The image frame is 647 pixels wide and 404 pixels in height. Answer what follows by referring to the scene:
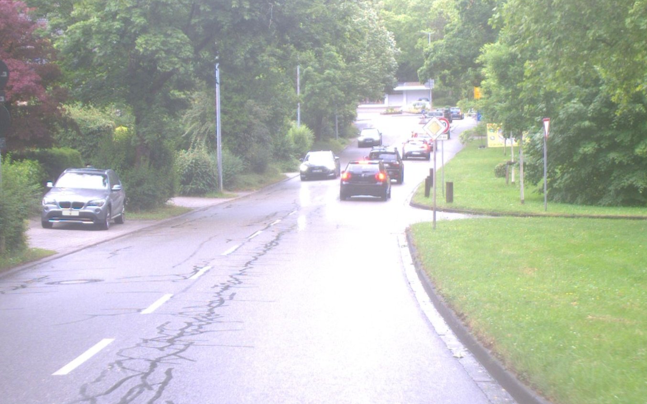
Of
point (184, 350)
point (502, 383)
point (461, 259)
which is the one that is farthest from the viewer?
point (461, 259)

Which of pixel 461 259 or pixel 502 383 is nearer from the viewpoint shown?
pixel 502 383

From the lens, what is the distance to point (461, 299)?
20177 millimetres

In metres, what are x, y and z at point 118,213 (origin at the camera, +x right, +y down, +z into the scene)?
(-5.39, 0.30, 42.92)

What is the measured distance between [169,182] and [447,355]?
118ft

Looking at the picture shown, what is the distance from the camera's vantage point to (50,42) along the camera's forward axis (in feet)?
167

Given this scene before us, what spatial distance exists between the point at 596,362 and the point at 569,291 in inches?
331

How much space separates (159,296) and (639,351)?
1042 cm

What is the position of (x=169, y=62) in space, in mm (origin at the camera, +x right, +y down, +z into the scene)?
(-4996, -4488, 53107)

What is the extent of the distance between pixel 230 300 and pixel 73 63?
34.0 meters

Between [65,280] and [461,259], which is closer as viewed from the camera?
[65,280]

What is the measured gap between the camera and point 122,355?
48.6ft

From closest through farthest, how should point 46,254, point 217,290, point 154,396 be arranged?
point 154,396 < point 217,290 < point 46,254

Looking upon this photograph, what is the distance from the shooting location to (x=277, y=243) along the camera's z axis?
34.9 meters

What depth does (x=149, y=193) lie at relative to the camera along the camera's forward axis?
50.7 metres

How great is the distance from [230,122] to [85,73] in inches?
808

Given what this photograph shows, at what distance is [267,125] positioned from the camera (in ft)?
248

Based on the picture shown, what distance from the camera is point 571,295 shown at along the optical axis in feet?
65.4

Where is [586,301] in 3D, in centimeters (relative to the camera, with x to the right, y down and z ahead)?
(293, 110, 1832)

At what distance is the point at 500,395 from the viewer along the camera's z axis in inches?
505

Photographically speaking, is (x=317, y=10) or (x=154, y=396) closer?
(x=154, y=396)

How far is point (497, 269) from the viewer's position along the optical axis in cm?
2501

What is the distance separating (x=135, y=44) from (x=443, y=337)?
35423 millimetres
